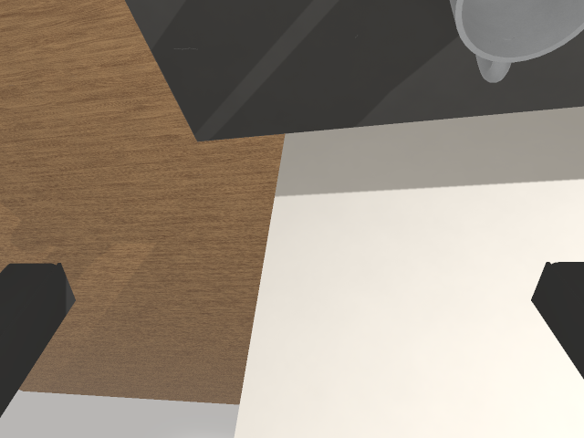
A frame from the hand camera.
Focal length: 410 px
- excess range of pixel (219,292) relative to pixel (45,112): 37.3 inches
- pixel (285,204) ↔ pixel (219,292) distance: 65.4 inches
- pixel (495,286) ↔ pixel (417,286) distance: 4.2 inches
- distance between pixel (180,143) and pixel (562,403): 49.5 inches
